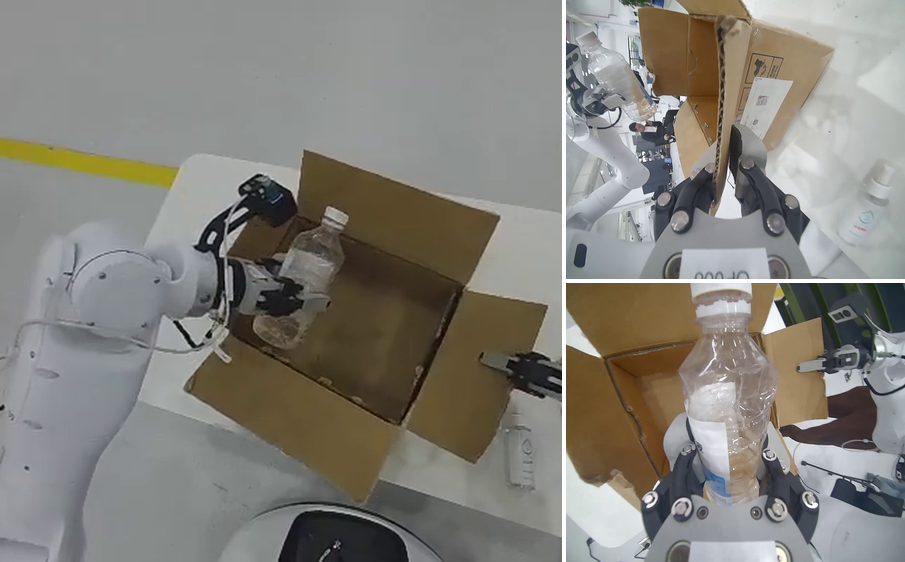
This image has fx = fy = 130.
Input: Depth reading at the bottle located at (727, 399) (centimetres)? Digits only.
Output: 7.1
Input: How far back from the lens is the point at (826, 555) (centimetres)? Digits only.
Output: 30.0
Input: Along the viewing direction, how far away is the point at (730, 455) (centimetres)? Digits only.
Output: 8.5
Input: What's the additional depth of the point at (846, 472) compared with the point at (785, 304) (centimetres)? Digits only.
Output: 69.5
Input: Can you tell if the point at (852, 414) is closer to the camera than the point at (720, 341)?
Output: No.
